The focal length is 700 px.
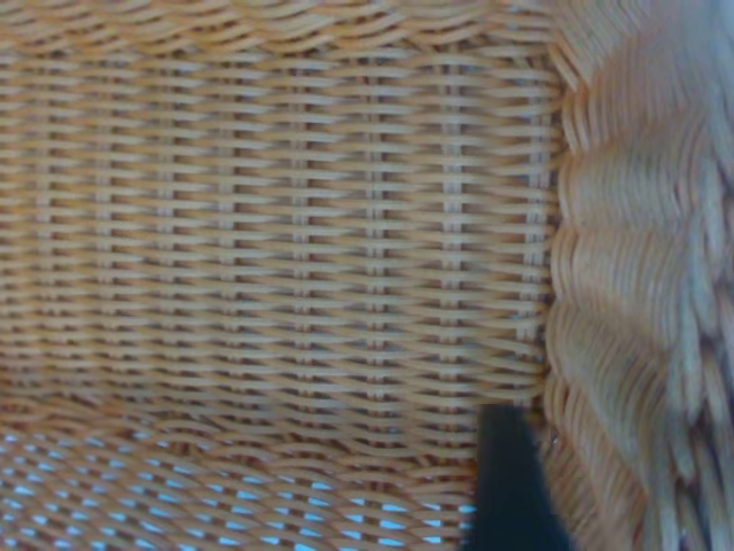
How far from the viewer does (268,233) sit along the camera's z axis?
0.731ft

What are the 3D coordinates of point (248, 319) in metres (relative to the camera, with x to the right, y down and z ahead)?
(-0.037, 0.013, 0.229)

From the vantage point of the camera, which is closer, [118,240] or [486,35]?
[486,35]

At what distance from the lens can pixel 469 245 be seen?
20.5cm

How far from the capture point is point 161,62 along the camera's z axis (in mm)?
222

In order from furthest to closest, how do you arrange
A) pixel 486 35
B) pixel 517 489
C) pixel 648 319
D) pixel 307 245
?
1. pixel 307 245
2. pixel 486 35
3. pixel 648 319
4. pixel 517 489

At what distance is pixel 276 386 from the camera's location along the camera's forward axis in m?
0.231

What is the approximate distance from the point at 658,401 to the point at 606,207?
53 millimetres

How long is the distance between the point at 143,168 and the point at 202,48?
44 mm

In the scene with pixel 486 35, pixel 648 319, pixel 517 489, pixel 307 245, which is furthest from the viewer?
pixel 307 245

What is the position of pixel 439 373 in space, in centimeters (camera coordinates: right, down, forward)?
(2.4, 2.9, 21.5)

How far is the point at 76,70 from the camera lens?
9.20 inches

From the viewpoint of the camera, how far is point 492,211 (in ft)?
0.657

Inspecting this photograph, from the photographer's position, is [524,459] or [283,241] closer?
[524,459]

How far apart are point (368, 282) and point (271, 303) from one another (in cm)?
3.4

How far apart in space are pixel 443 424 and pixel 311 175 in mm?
87

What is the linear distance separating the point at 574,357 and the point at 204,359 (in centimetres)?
12.1

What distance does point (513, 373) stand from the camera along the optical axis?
207 millimetres

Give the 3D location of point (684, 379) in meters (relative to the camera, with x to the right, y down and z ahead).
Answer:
(0.052, 0.016, 0.114)

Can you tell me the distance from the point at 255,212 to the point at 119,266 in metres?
0.056

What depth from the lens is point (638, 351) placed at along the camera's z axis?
0.134 m

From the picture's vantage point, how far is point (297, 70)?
0.211 metres

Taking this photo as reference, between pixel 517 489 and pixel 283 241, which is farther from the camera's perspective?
pixel 283 241
